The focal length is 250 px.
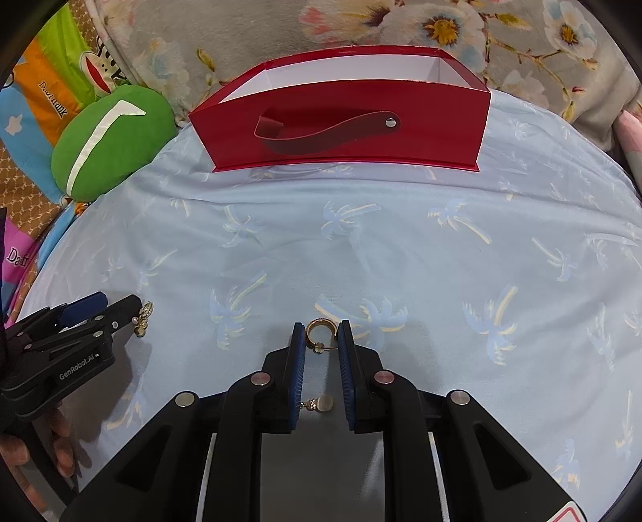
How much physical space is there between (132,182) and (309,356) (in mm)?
481

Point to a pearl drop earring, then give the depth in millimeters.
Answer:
(321, 402), 105 millimeters

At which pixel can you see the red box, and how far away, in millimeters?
(344,120), 207 millimeters

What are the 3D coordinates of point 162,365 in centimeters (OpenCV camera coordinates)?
(-10.2, 6.1, 12.7)

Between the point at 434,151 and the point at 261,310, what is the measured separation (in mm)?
218

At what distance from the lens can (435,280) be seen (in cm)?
14.0

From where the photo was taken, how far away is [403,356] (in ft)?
0.377

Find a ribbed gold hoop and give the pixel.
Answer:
(318,327)

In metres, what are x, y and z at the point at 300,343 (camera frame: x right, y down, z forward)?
(-0.009, 0.031, 0.104)

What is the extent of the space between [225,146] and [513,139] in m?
0.408

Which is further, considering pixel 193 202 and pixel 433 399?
pixel 193 202

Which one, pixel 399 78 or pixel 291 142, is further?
pixel 399 78

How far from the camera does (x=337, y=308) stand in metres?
0.139

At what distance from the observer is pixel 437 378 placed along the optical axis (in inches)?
4.11

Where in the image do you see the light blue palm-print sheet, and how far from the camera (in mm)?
(401, 249), 159 mm

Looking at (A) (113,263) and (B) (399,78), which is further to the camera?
(B) (399,78)

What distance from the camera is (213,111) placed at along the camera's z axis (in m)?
0.214

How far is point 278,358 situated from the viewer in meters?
0.089

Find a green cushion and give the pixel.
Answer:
(108, 140)

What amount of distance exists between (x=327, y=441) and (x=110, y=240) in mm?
341

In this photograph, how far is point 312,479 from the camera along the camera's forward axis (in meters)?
0.082

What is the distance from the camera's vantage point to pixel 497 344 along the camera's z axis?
0.107 metres
